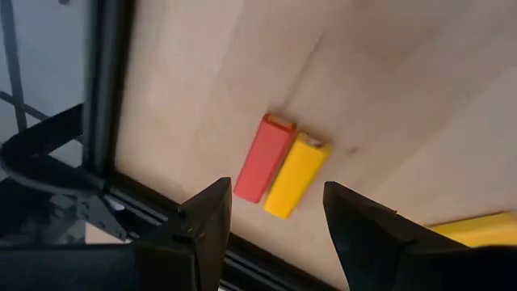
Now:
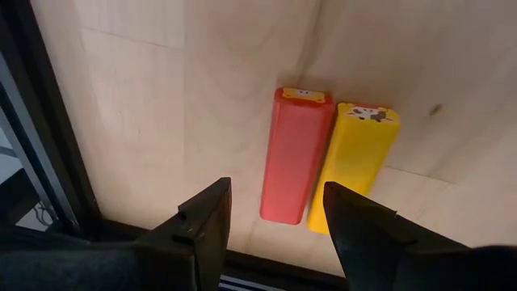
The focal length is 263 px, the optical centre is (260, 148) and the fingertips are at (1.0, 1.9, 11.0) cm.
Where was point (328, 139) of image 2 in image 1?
[287, 152]
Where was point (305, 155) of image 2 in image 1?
[271, 159]
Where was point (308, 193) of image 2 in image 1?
[268, 183]
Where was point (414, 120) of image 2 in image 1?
[341, 153]
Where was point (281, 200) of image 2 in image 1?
[250, 184]
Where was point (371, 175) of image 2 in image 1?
[307, 181]
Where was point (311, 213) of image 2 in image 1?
[267, 198]
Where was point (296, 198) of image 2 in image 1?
[259, 185]
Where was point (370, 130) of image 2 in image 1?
[312, 152]
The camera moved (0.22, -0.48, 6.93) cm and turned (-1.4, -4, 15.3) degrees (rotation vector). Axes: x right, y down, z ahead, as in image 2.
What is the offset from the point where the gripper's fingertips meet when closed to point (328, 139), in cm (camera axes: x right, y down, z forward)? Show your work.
Same point in image 1: (287, 152)
Lens distortion: small
Corrected for the turn = (287, 152) rotated by (1.4, 4, -15.3) degrees = (305, 136)
Shift in x = 305 - 328 = -23 px
Pixels from centre = 305 - 260 = 45 px
Depth = (focal length · move right - pixels from centre · move ahead) / shift = (263 · 0.22 - 45 · 6.93) / (-23) = (57.86 - 311.85) / (-23) = -253.99 / (-23) = 11.0 cm
Right of the camera = (x - centre x) · depth / focal length = (328 - 260) · 11.0 / 263 = 2.8 cm
Down from the camera = (y - centre y) · depth / focal length = (139 - 148) · 11.0 / 263 = -0.4 cm
Offset = (right, down, depth) - fingertips = (2.8, -0.4, 11.0) - (1.0, 1.9, 11.0) = (1.8, -2.3, 0.0) cm
Would the fingertips close on that exact spot? no
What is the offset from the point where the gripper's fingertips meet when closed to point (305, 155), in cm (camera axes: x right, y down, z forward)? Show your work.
Same point in image 1: (271, 159)
Lens distortion: small
Corrected for the turn = (271, 159) rotated by (1.4, 4, -15.3) degrees = (291, 147)
Shift in x = 291 - 305 = -14 px
Pixels from centre = 291 - 260 = 31 px
Depth = (focal length · move right - pixels from centre · move ahead) / shift = (263 · 0.22 - 31 · 6.93) / (-14) = (57.86 - 214.83) / (-14) = -156.97 / (-14) = 11.2 cm
Right of the camera = (x - centre x) · depth / focal length = (305 - 260) · 11.2 / 263 = 1.9 cm
Down from the camera = (y - centre y) · depth / focal length = (155 - 148) · 11.2 / 263 = 0.3 cm
Offset = (right, down, depth) - fingertips = (1.9, 0.3, 11.2) - (1.0, 1.9, 11.0) = (0.9, -1.6, 0.2) cm
Would the fingertips close on that exact spot? maybe
